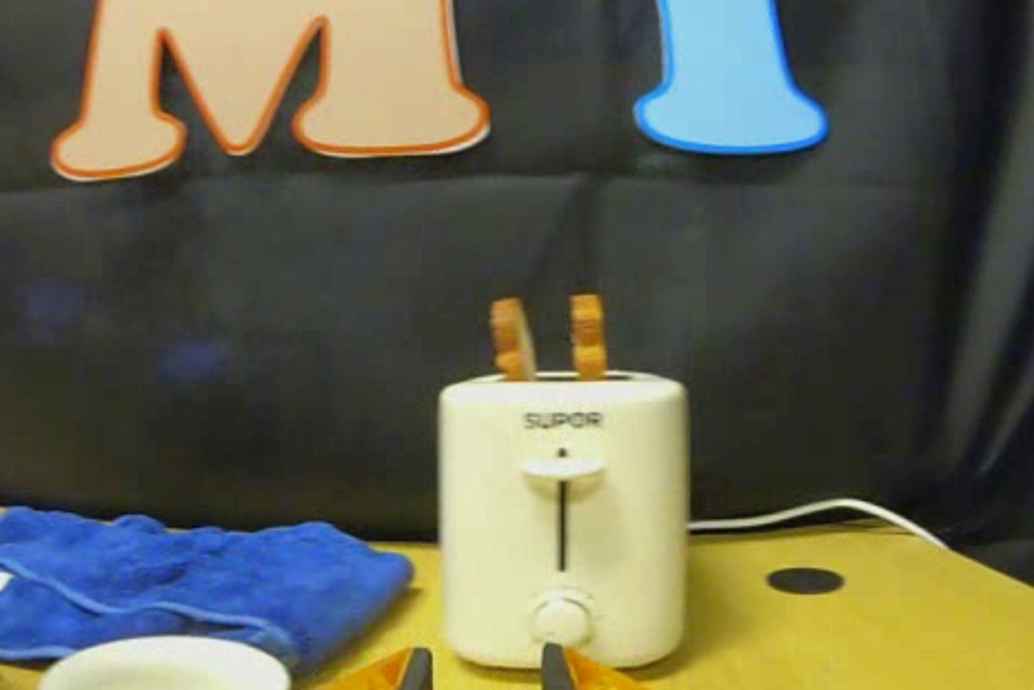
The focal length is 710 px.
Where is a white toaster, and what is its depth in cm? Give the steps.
Pixel: (555, 444)
Endpoints: (440, 519), (686, 519)
Size in the image = 686 - 440 = 246 px
True size ~ 12.7 cm
Depth = focal length * true size / size in the image = 710 * 12.7 / 246 = 36.7 cm
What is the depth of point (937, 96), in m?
0.533
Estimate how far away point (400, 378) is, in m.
0.579
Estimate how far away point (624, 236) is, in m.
0.565
